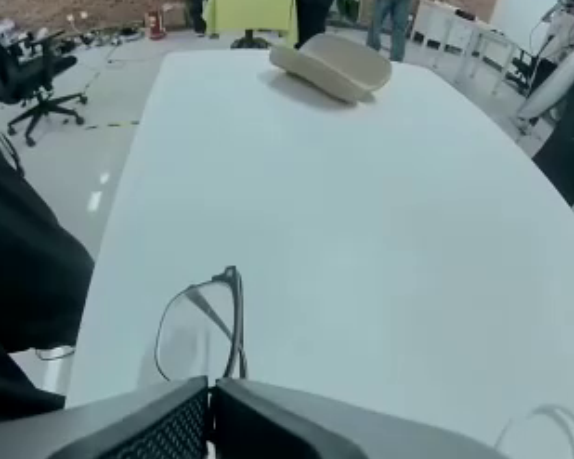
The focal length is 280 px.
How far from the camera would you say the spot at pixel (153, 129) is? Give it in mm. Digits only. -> 303
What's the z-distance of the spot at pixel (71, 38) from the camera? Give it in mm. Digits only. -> 2961
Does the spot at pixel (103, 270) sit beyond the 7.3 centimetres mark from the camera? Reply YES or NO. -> YES
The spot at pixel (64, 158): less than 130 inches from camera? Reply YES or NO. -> YES
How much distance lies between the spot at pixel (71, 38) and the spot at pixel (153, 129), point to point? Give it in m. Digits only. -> 4.87
